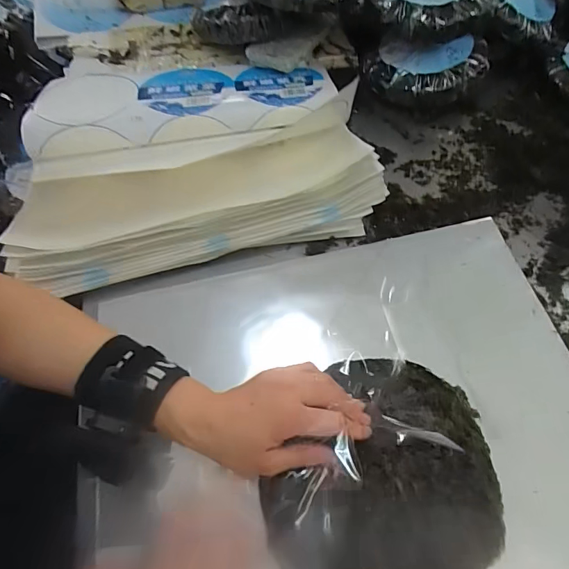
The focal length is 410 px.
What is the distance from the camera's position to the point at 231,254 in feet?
1.685

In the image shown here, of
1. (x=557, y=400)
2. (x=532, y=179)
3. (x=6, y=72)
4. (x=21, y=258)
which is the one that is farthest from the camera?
(x=6, y=72)

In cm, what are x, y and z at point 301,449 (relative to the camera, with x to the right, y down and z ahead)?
(1.7, 13.6, 35.8)

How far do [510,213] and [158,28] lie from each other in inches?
25.35

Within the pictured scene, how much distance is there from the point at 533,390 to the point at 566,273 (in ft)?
0.558

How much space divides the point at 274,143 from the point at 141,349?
323 millimetres

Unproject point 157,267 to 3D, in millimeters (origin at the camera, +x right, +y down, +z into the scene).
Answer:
(-145, -22, 502)

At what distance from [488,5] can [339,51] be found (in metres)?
0.238

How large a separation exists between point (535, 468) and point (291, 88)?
0.565 meters

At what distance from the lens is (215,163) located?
0.552 m

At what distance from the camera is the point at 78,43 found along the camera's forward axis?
66.6cm

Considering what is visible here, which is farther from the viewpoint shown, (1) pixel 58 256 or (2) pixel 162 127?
(2) pixel 162 127

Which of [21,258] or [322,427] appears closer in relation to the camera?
[322,427]

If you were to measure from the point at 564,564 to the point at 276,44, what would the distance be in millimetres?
715

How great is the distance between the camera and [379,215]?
541 millimetres

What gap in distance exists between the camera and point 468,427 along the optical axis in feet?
1.238

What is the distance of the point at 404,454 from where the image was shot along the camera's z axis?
0.370 meters

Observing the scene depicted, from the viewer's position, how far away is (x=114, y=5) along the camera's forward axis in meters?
0.715

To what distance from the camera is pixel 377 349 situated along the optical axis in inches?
18.53

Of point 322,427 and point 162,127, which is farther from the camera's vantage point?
point 162,127

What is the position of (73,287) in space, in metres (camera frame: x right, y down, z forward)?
(-0.230, 0.001, 0.491)

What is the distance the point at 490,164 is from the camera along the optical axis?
569mm

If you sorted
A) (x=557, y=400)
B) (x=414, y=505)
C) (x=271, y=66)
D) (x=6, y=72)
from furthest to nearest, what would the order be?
(x=6, y=72) → (x=271, y=66) → (x=557, y=400) → (x=414, y=505)
